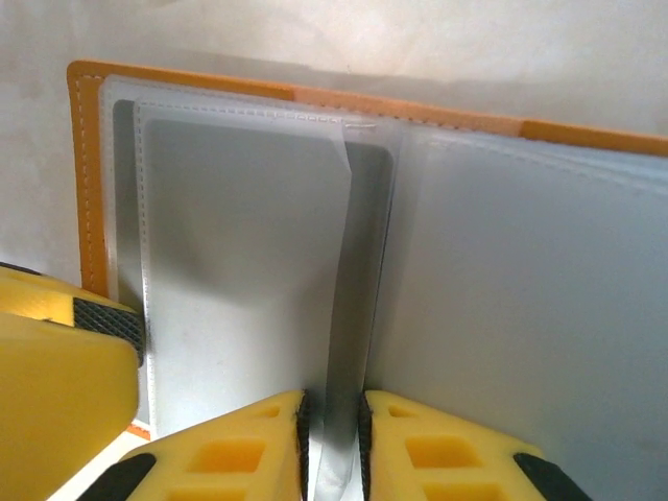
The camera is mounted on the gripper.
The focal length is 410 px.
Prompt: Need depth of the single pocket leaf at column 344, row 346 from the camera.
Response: roughly 9.0 centimeters

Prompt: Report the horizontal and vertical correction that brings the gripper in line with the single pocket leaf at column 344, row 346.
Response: 0.2 centimeters to the right, 1.5 centimeters up

